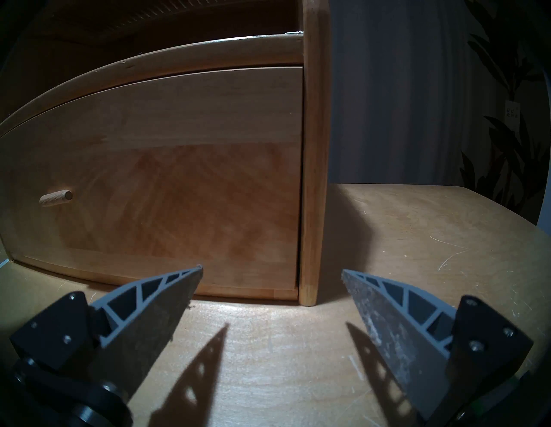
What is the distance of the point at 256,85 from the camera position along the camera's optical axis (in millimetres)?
99

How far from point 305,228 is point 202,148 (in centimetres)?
7.6

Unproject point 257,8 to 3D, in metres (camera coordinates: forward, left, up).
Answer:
(0.269, 0.023, 0.310)

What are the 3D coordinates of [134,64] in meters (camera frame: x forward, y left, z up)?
(0.100, 0.078, 0.083)

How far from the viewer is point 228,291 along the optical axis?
0.156 meters

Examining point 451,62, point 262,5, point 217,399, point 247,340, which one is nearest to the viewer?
point 217,399

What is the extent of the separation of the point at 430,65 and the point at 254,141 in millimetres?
1159

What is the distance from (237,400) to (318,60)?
0.572ft

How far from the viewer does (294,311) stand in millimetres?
149

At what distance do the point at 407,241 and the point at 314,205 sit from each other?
0.181 m

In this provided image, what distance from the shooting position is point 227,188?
0.122 m

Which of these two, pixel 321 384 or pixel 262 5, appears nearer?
pixel 321 384

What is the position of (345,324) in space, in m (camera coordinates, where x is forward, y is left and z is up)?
(0.136, -0.050, -0.077)

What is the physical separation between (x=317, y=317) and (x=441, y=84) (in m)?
1.188

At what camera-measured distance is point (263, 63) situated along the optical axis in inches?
3.83

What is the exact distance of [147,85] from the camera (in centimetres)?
10.2

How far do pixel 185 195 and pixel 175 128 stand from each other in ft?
0.128

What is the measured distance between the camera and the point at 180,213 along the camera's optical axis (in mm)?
131

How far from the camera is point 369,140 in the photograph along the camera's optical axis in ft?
2.912

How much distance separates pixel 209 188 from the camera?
0.402 ft

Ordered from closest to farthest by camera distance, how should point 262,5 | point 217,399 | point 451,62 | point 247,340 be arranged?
point 217,399 < point 247,340 < point 262,5 < point 451,62

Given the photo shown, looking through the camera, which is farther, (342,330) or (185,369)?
(342,330)

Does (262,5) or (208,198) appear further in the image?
(262,5)
